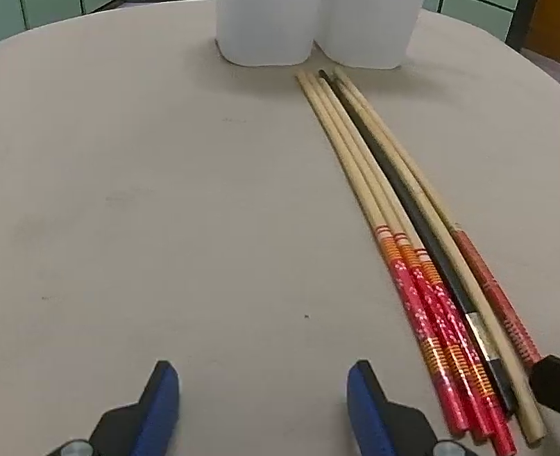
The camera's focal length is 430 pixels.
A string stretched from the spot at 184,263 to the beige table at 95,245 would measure 4 centimeters.
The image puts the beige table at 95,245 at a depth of 15 centimeters.
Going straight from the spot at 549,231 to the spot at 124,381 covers 20 centimeters.
